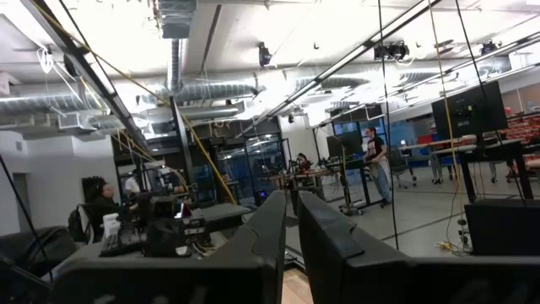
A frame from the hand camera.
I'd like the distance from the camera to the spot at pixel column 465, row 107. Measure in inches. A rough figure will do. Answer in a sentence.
The distance from the camera to the spot at pixel column 465, row 107 is 92 in.
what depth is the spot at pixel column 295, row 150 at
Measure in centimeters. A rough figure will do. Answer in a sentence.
From the lens, the spot at pixel column 295, row 150 is about 501 cm away.
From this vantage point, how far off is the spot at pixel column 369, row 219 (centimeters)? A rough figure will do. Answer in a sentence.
Relative to the camera, the spot at pixel column 369, row 219 sits at a depth of 397 cm.
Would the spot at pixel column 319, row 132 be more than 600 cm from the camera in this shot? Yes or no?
No.
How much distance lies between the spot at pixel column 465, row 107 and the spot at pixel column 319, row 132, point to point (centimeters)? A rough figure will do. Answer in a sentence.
A straight line from the spot at pixel column 465, row 107 to the spot at pixel column 319, row 132 would be 280 cm long.
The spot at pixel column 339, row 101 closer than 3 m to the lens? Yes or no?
No.
